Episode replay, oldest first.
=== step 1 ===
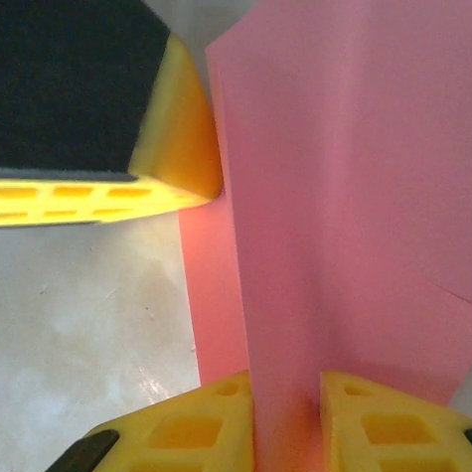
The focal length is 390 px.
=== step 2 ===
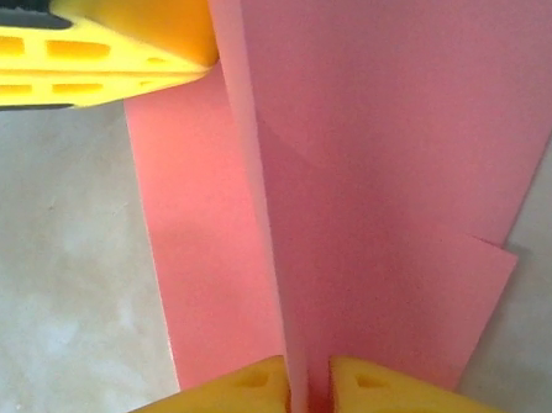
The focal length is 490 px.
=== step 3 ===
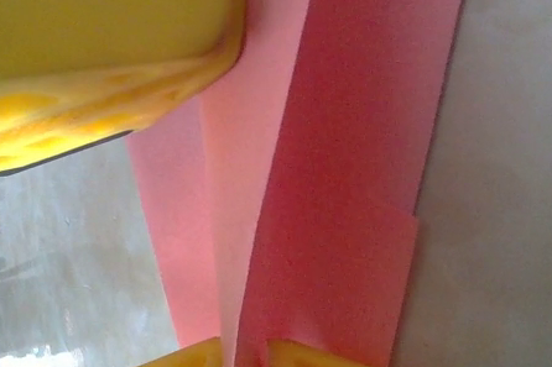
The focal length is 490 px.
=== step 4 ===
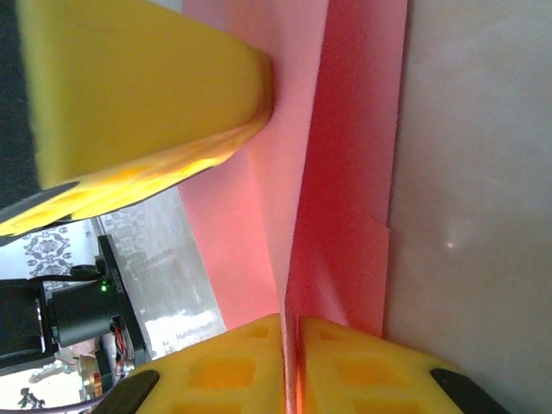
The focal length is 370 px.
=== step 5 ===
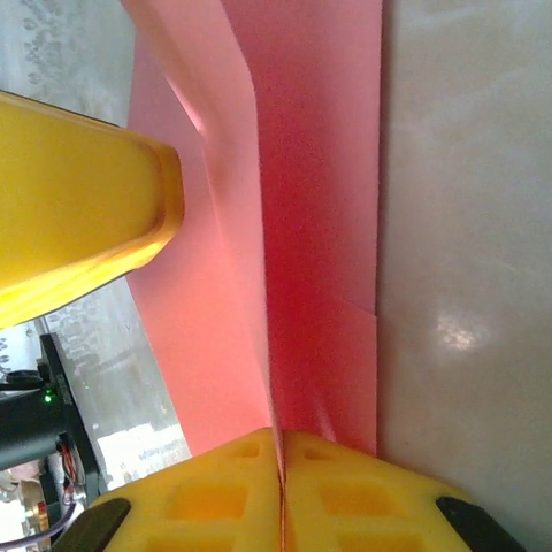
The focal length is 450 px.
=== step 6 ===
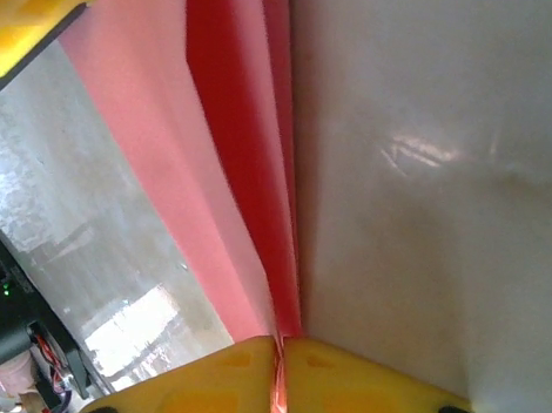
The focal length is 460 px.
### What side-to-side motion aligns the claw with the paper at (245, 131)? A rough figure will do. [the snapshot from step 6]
left by 6 mm

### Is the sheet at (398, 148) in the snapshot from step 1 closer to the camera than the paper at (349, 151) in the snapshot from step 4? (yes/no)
no

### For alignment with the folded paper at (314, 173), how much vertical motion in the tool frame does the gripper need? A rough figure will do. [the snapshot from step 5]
up by 55 mm

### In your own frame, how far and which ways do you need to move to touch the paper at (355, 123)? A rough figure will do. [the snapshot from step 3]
right by 16 mm / up by 45 mm / forward by 10 mm

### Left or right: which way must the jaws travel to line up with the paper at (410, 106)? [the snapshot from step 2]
right

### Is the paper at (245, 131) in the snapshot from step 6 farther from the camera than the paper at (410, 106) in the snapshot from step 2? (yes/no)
no

